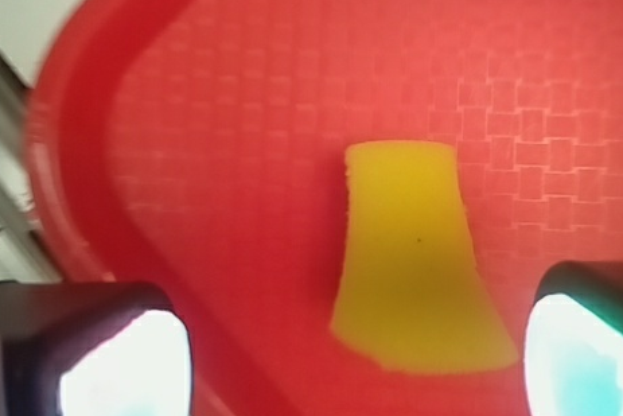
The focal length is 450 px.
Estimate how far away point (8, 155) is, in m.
0.136
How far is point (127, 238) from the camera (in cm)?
13.0
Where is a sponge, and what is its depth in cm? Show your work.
Position in the image: (413, 265)
Opposite edges: (423, 142), (423, 373)
Size in pixels = 373 − 142 = 231 px
Actual size ≈ 5.3 cm
Depth = focal length × actual size ÷ size in pixels = 450 × 5.3 ÷ 231 = 10.3 cm
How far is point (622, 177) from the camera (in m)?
0.124
